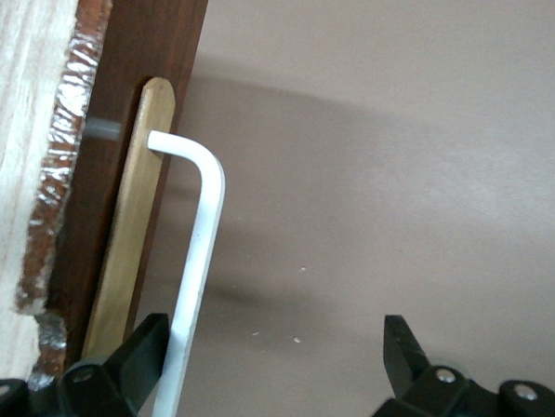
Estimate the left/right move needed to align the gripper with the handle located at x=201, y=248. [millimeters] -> left: 27
